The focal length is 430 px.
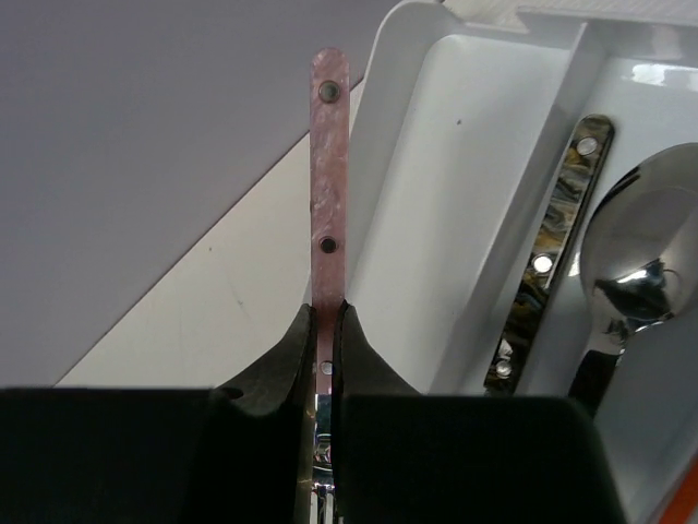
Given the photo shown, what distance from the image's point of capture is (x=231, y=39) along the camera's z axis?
0.183 m

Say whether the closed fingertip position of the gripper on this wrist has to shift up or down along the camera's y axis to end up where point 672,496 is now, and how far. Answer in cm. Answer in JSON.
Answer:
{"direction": "down", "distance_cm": 6.3}

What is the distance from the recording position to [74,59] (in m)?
0.165

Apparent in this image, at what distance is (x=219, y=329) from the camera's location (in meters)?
0.337

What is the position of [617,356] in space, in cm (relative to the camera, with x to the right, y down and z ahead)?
(9.8, 3.2, 15.4)

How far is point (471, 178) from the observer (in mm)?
192

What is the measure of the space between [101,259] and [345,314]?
270mm

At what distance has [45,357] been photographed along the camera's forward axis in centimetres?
50.1

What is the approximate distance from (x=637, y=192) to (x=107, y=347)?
0.527 metres

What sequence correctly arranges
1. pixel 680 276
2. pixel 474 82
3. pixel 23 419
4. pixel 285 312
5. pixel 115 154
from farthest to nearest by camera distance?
pixel 285 312, pixel 115 154, pixel 474 82, pixel 680 276, pixel 23 419

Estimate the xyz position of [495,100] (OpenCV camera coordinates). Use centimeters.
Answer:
(6.3, -7.2, 18.3)

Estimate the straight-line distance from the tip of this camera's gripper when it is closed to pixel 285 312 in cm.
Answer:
14.1

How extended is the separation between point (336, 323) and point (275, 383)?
4.9 centimetres

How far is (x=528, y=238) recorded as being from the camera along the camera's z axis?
173 millimetres

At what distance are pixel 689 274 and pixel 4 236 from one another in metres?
0.342

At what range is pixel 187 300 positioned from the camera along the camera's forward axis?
0.367m

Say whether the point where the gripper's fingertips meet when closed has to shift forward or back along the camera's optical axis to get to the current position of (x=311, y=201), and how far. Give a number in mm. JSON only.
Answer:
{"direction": "back", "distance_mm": 29}

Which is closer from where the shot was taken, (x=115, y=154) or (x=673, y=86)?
(x=673, y=86)

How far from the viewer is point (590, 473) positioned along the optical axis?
3.0 cm

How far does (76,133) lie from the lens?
0.200m

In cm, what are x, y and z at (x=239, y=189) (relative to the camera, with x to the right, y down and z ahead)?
(-7.7, -5.6, 30.1)

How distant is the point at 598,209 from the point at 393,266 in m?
0.098

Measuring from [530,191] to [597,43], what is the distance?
53mm

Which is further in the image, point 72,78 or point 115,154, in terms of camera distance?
point 115,154

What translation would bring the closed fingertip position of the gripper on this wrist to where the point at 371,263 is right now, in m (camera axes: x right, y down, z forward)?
(0.018, -0.019, 0.083)

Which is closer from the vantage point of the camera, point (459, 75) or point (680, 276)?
point (680, 276)

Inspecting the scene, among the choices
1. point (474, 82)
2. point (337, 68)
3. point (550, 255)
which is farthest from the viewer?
point (474, 82)
